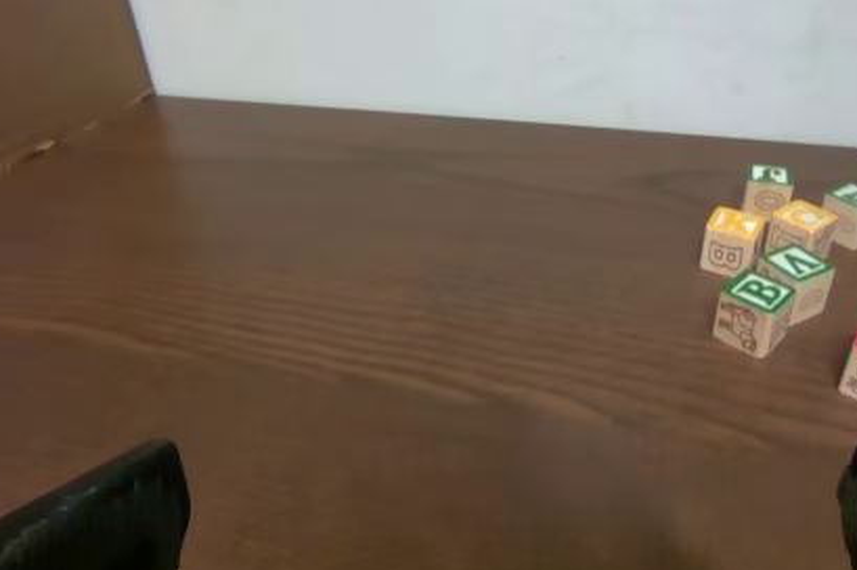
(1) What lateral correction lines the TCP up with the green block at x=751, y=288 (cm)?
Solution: 12.8 centimetres right
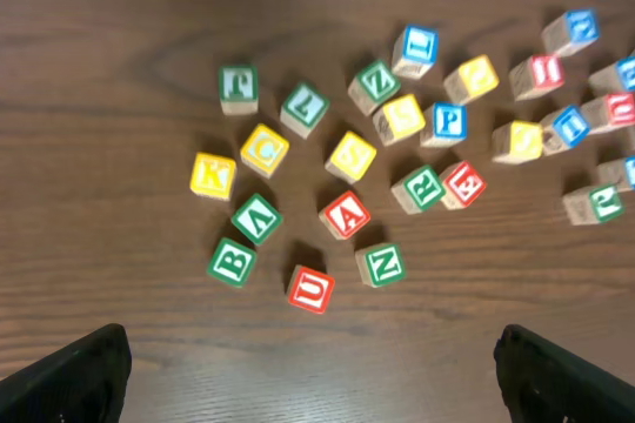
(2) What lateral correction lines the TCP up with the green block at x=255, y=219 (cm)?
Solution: 4.2 centimetres left
